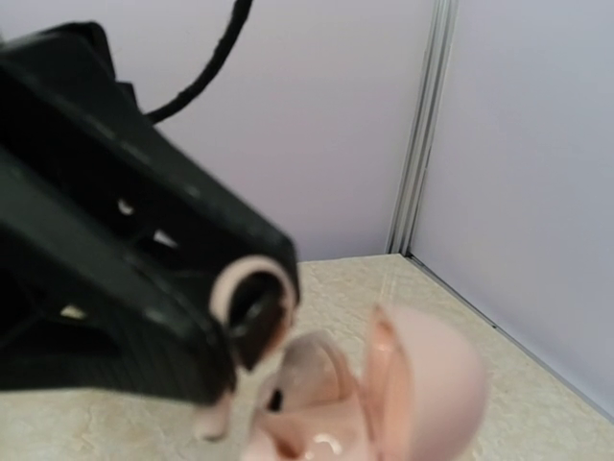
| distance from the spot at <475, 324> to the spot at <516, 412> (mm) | 197 |
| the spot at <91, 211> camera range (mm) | 105 |
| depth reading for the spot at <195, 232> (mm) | 76 |
